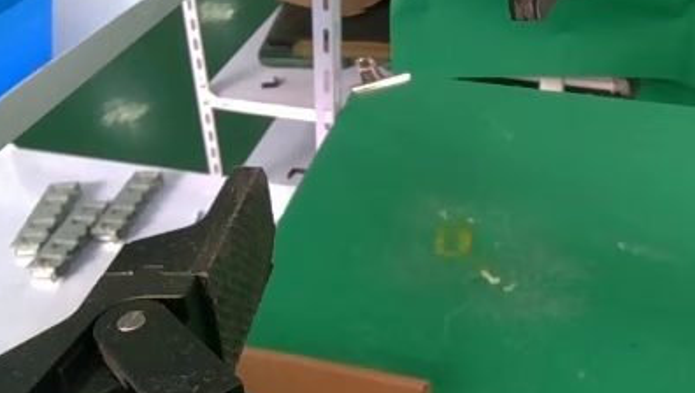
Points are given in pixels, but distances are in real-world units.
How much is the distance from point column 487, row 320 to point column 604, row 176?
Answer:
0.244 m
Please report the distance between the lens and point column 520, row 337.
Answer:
0.605 m
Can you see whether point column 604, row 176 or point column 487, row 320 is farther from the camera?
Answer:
Point column 604, row 176
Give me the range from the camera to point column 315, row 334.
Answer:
0.622 m
